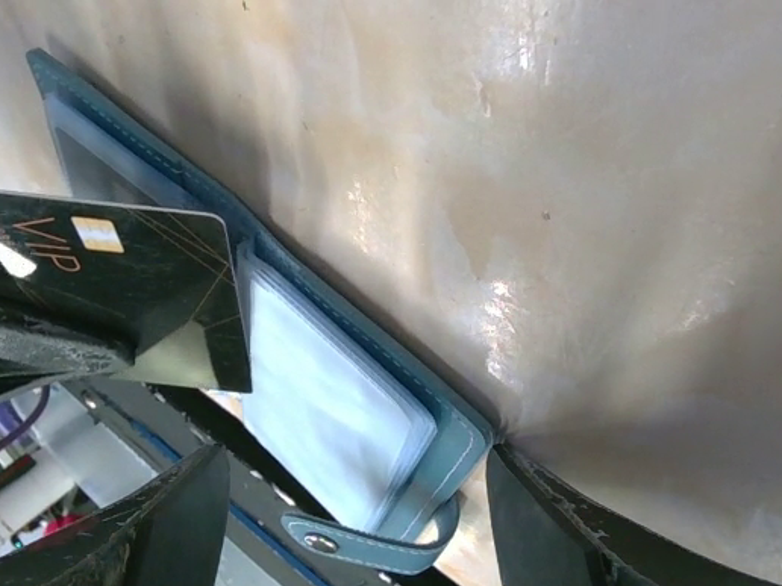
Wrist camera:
### Does hugging the left side of the frame give more or less clearance from the dark VIP card at 123,265 than hugging the right side?
Less

### For someone facing the lens head-on, which arm, left or right, could reach the dark VIP card at 123,265 without crossing their body?
Right

